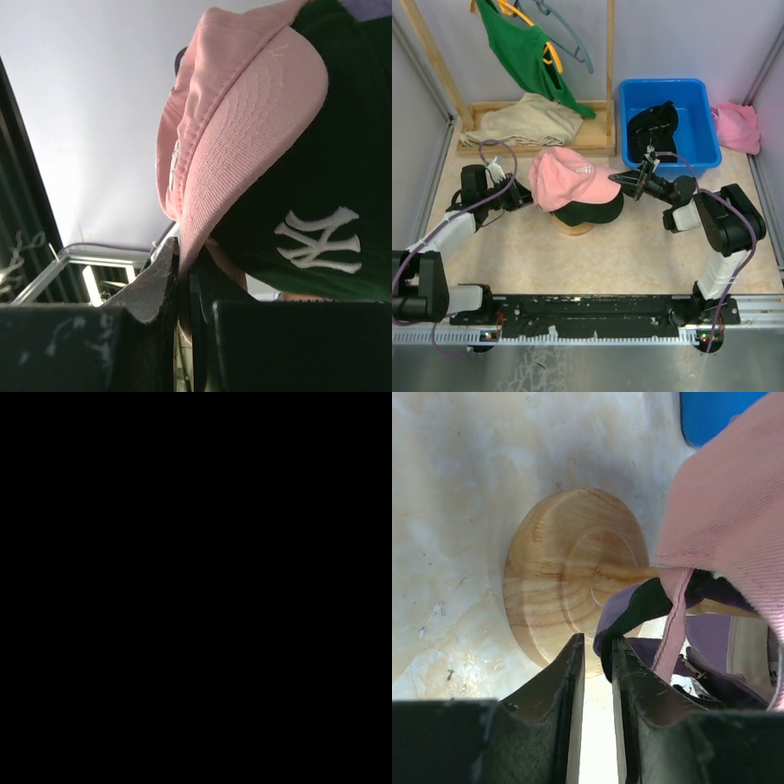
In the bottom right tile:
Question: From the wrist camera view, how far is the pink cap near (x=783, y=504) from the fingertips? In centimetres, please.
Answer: 8.8cm in a straight line.

